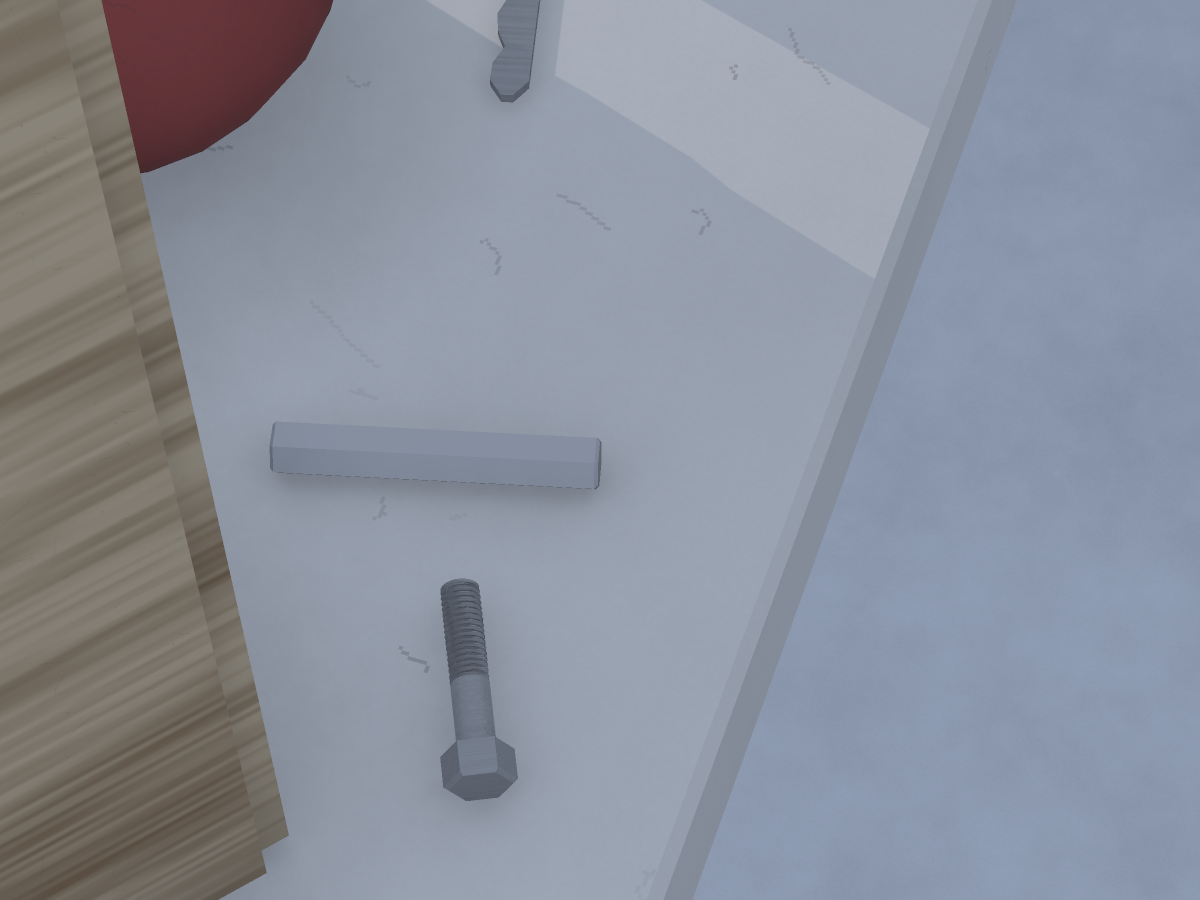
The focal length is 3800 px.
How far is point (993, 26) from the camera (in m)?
0.637
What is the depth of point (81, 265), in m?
0.409
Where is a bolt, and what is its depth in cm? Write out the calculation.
Position in the image: (472, 707)
Edge pixels: (458, 579), (482, 798)
Size in the image = sqrt((482 - 458)^2 + (798 - 579)^2) = 220 px
Real size ≈ 3.4 cm
Depth = focal length * real size / size in the image = 3800 * 3.4 / 220 = 58.7 cm
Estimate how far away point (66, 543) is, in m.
0.449
